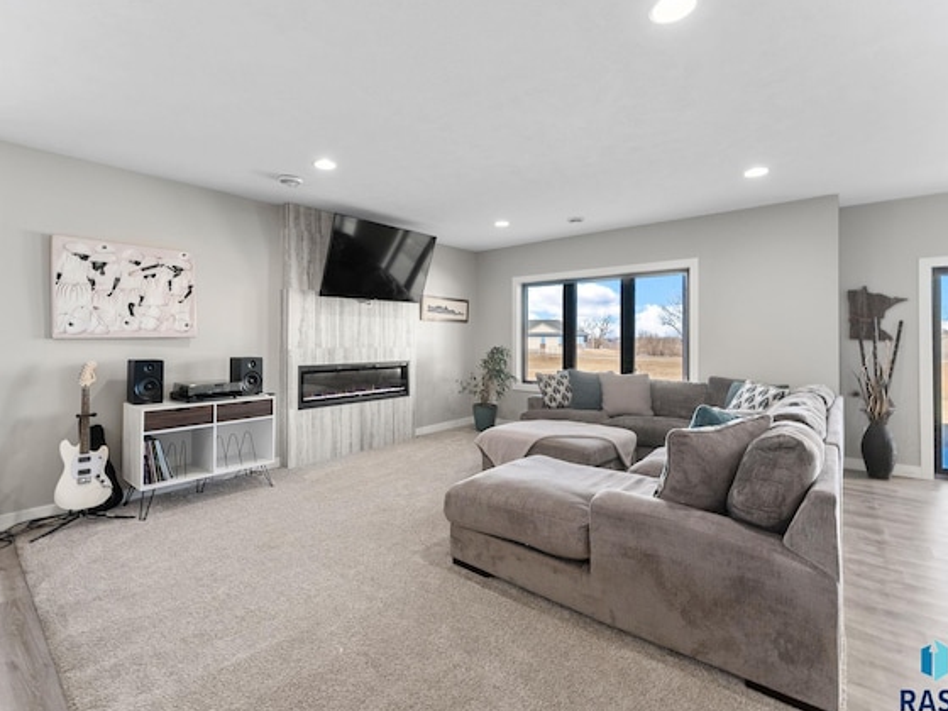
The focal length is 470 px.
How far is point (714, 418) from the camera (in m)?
2.39
